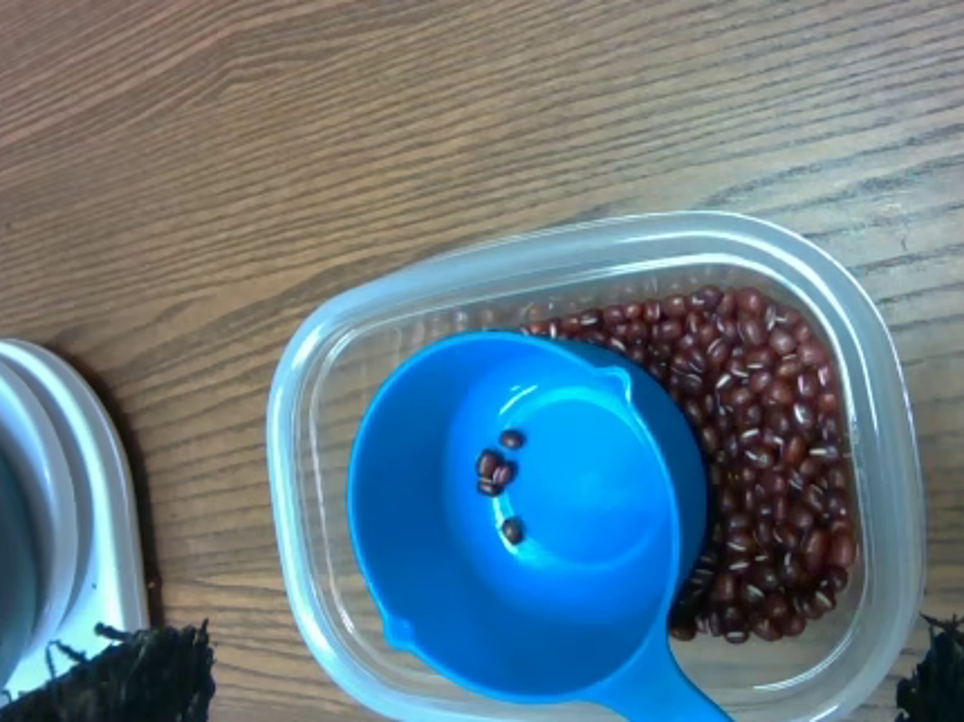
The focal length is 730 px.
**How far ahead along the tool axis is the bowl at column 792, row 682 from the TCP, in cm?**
4.5cm from the fingertips.

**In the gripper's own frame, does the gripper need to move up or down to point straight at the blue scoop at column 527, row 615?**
Go down.

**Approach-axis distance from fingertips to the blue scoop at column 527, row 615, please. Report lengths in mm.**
Roughly 83mm ahead of the tips.

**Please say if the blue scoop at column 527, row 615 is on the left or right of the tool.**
Easy: left.

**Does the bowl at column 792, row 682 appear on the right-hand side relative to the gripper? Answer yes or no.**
yes

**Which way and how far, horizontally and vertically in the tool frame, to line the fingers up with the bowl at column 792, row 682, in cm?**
The gripper should go 4.8cm to the right and 4.9cm down.

